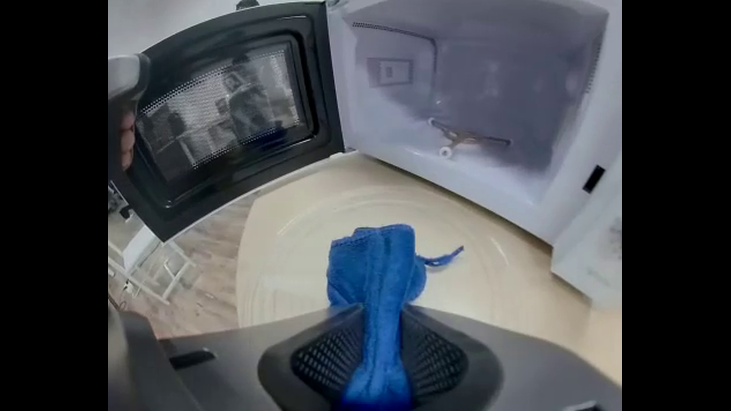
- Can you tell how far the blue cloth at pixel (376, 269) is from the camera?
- 10.9 centimeters.
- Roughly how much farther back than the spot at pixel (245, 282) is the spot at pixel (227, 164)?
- 6.8 centimeters.
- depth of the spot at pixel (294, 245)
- 18.6 centimeters.
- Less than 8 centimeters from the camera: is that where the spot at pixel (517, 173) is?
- No.
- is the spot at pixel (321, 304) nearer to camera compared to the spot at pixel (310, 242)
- Yes.
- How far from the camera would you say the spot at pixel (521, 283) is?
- 11.8 centimeters.
